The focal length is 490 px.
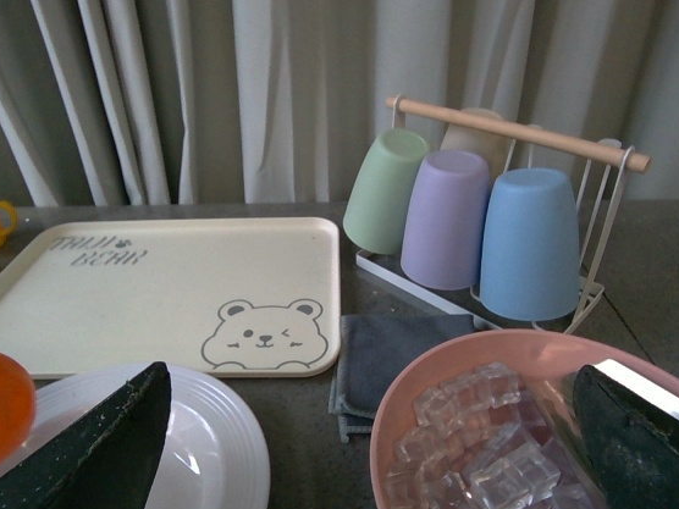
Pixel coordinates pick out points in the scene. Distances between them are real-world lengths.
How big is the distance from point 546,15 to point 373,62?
205 mm

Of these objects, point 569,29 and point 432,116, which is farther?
point 569,29

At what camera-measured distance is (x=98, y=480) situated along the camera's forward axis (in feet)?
0.236

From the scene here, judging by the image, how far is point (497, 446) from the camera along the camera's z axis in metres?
0.287

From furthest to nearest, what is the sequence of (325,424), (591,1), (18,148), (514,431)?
1. (18,148)
2. (591,1)
3. (325,424)
4. (514,431)

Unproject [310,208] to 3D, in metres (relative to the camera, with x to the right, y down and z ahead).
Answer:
(-0.040, -0.065, 0.683)

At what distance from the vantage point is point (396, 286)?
20.48 inches

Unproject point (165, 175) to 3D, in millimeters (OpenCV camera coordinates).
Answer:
(-244, -111, 679)

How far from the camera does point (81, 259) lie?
1.880 feet

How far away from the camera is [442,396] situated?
0.986 ft

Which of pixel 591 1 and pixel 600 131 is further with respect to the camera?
pixel 600 131

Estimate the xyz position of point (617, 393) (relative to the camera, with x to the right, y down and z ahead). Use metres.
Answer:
(0.051, 0.025, 0.088)

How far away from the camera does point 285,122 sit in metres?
0.622

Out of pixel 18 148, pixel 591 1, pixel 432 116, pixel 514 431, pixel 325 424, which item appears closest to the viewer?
pixel 514 431

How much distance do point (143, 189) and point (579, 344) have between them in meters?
0.595

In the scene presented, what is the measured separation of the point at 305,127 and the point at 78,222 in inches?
13.22

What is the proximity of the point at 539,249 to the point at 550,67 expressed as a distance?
34.3cm

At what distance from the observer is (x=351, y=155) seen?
0.675 m

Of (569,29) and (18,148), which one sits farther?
(18,148)

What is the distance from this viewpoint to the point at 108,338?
45.2cm

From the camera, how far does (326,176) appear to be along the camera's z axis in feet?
2.221

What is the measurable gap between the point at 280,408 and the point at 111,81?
0.459 m

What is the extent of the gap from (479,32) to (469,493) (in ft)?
1.624
